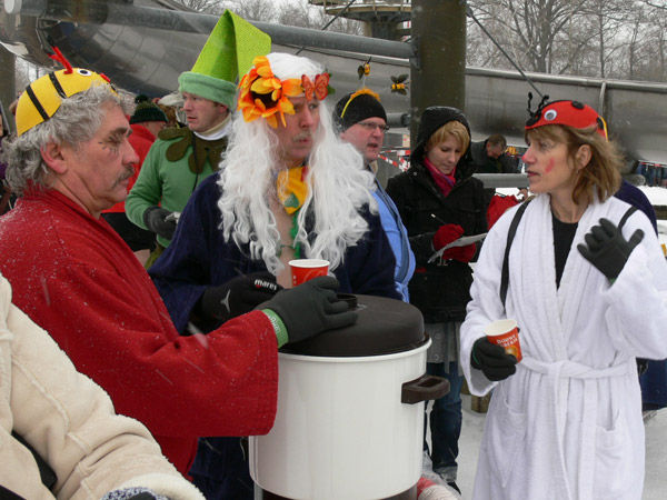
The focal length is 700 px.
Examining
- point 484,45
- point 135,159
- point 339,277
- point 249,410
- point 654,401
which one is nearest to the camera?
point 249,410

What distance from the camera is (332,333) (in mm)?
1527

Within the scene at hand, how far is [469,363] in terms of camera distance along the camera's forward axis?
2465 mm

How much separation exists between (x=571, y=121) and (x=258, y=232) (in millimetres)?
1170

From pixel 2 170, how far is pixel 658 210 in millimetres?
8194

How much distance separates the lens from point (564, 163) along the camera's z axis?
96.4 inches

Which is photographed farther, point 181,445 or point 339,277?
point 339,277

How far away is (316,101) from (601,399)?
138 cm

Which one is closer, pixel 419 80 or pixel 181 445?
pixel 181 445

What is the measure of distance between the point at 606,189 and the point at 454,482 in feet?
6.44

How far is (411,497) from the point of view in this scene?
65.0 inches

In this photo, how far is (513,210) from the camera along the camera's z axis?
8.70 ft

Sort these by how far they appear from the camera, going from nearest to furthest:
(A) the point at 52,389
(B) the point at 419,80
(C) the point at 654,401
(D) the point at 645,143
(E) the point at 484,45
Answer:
(A) the point at 52,389 < (C) the point at 654,401 < (B) the point at 419,80 < (D) the point at 645,143 < (E) the point at 484,45

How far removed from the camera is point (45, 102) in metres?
1.64

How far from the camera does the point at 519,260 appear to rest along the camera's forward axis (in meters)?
2.49

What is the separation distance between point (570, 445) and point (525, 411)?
0.60ft

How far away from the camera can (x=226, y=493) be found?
209cm

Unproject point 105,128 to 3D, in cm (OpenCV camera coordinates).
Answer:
(-55, -29, 166)

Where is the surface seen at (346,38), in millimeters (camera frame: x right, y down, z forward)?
(81, -1342, 4414)

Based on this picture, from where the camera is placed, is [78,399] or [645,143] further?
[645,143]

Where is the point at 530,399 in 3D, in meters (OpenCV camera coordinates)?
(0.68, 0.51, 2.39)

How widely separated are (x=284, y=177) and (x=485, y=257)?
2.71 feet

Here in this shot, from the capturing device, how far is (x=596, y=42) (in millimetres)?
14594
